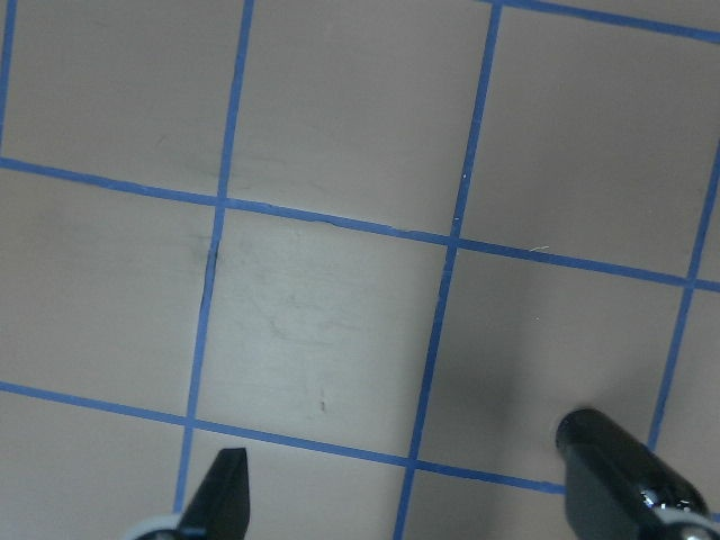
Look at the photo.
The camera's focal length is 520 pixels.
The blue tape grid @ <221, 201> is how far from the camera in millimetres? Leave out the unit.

545

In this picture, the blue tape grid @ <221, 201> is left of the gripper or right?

left

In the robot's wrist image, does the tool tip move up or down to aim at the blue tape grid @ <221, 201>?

up

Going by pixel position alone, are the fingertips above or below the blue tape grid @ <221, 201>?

below

